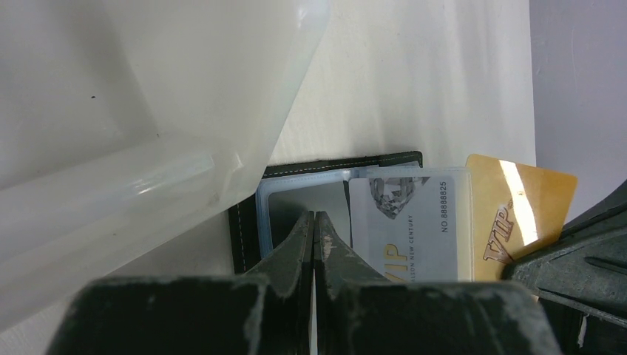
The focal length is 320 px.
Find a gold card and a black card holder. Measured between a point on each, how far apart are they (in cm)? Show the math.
Gold card: at (523, 194), depth ≈ 15.1 cm
Black card holder: at (242, 212), depth ≈ 13.2 cm
Gap across the image ≈ 13.0 cm
Depth gap = 15.1 - 13.2 = 1.9 cm
Total distance = √(gap across the image² + depth gap²) = √(13.0² + 1.9²) = 13.1 cm
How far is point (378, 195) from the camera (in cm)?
16.5
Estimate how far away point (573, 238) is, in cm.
15.2
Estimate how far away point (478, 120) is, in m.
0.322
